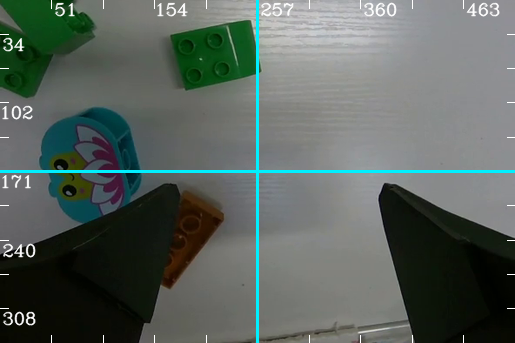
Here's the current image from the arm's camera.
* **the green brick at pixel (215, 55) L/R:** left
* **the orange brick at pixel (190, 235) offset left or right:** 6.0 cm to the left
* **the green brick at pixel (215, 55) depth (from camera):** 19.2 cm
